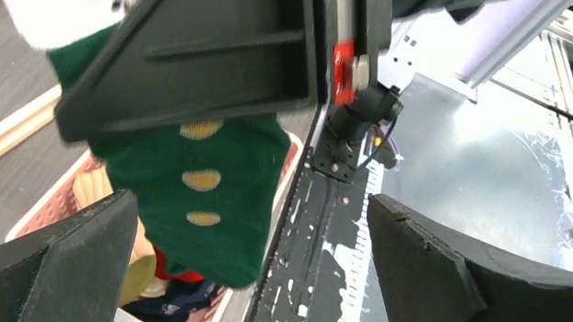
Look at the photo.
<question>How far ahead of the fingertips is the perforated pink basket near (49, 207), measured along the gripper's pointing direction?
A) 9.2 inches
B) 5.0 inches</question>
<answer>B) 5.0 inches</answer>
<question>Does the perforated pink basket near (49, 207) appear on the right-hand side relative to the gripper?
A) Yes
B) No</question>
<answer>B) No</answer>
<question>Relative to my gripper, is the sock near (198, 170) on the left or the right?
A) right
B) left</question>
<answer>B) left</answer>
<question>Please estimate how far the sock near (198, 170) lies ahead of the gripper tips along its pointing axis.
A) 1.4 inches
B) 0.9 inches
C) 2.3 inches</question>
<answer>B) 0.9 inches</answer>
